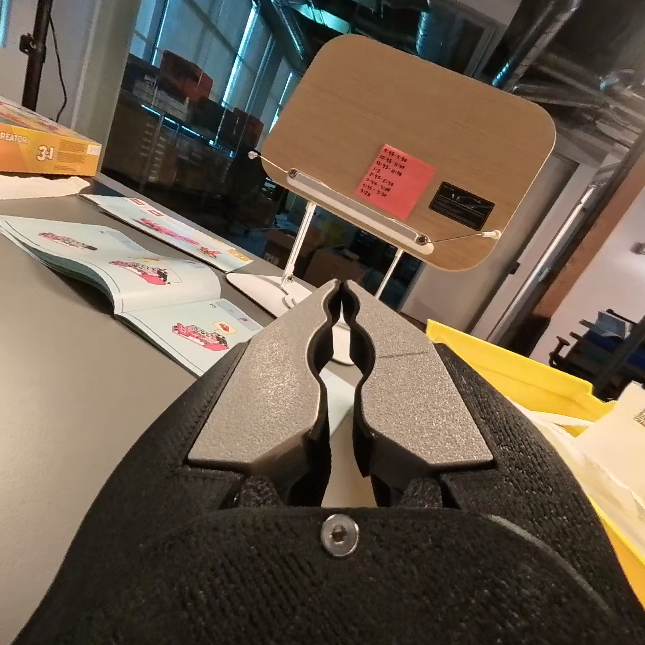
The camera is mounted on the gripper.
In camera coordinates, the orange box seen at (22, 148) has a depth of 0.438 m.
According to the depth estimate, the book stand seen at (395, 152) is 0.407 m from the camera.
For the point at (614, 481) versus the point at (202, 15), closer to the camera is the point at (614, 481).
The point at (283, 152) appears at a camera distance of 0.443 m.
